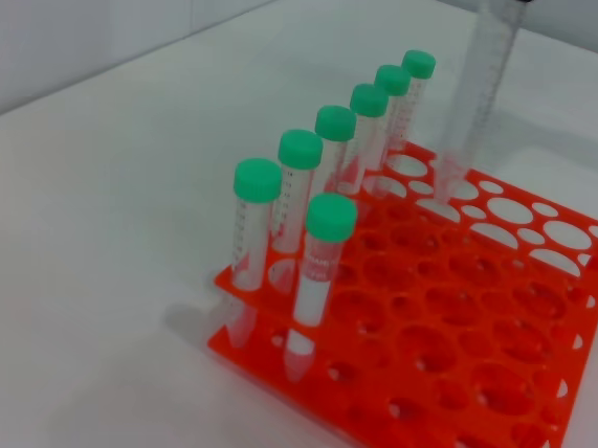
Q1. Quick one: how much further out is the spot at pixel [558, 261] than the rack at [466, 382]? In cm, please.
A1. 16.1

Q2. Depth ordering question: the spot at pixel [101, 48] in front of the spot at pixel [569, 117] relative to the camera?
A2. Yes

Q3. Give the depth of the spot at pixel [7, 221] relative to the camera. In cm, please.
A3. 39.9

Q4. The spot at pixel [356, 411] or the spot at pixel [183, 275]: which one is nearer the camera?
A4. spot at pixel [356, 411]

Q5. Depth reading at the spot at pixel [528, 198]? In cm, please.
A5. 42.1

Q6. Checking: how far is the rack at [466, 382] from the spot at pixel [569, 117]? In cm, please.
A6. 46.2

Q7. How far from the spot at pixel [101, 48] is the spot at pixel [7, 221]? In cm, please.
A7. 22.1

